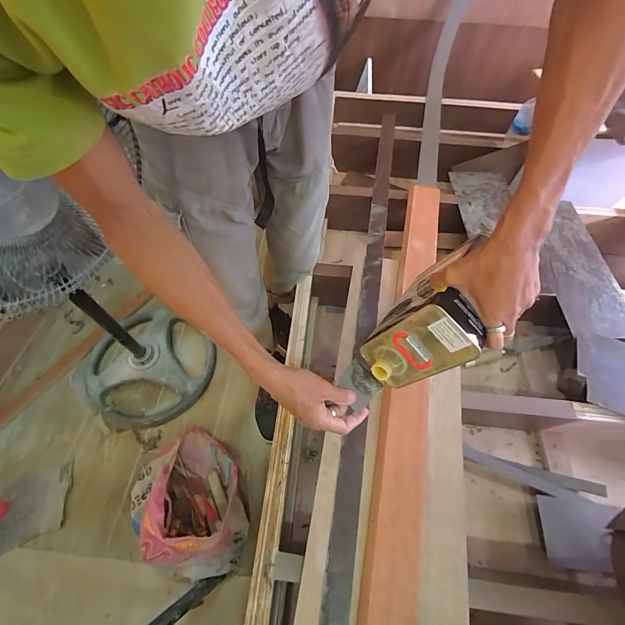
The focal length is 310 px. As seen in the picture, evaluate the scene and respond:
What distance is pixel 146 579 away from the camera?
77.5cm

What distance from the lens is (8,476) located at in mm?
839

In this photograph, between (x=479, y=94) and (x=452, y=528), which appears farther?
(x=479, y=94)

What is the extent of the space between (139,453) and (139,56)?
39.52 inches

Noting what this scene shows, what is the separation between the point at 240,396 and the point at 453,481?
26.67 inches

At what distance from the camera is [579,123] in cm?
26.9

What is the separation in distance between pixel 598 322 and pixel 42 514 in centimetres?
146.7

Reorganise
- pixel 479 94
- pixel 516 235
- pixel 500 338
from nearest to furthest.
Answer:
1. pixel 516 235
2. pixel 500 338
3. pixel 479 94

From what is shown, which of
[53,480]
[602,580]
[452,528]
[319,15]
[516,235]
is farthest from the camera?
[53,480]

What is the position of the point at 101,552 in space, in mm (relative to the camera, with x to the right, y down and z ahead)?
(-519, 591, 763)

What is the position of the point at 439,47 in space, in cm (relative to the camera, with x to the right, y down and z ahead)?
(51.5, -107.8, 125.8)

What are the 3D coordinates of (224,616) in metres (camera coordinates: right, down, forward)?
(-0.213, 0.735, 0.747)

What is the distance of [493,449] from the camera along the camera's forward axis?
28.84 inches

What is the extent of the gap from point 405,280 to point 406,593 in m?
0.579

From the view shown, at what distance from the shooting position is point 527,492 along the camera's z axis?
0.689 metres

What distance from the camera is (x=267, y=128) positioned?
1.528ft

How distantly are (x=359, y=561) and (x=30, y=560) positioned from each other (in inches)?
32.74

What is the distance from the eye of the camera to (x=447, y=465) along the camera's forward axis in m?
0.552

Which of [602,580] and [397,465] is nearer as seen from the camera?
[397,465]

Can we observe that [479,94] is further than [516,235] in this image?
Yes

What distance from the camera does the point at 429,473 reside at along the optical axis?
1.775 ft

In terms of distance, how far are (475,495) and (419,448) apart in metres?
0.260

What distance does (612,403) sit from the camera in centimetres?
62.4
